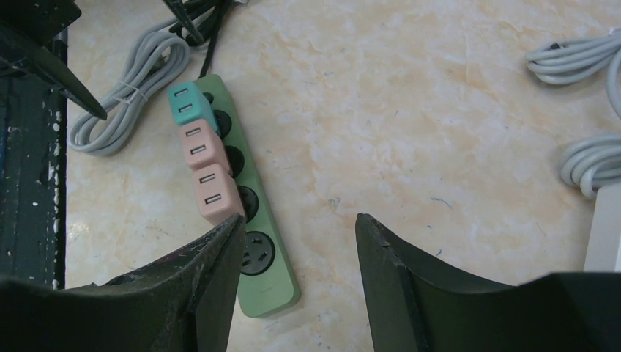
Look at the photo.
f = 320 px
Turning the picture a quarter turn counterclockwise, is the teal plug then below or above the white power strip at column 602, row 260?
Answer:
below
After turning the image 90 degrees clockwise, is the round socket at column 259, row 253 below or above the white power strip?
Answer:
above
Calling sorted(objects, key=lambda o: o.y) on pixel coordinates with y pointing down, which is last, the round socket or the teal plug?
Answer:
the round socket
